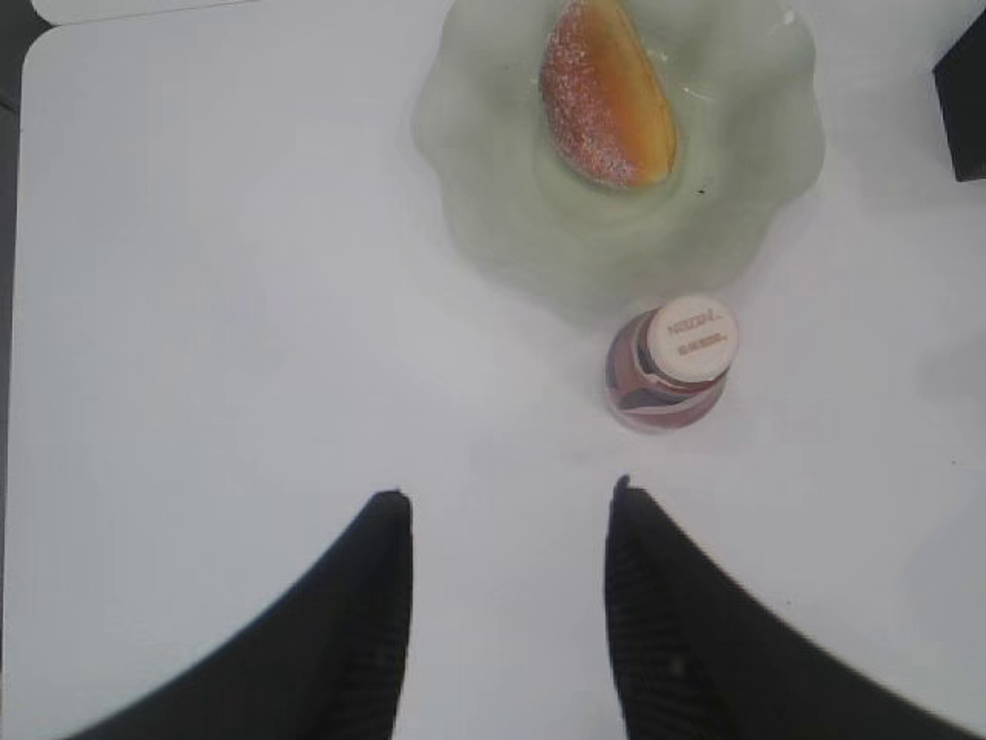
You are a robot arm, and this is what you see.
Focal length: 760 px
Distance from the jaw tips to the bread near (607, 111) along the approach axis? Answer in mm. Roughly 318 mm ahead of the tips.
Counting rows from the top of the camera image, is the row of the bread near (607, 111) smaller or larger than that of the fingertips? The row number is smaller for the bread near (607, 111).
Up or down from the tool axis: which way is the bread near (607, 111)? It's up.
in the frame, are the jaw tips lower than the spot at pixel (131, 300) Yes.
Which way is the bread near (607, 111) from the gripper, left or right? The bread near (607, 111)? right.
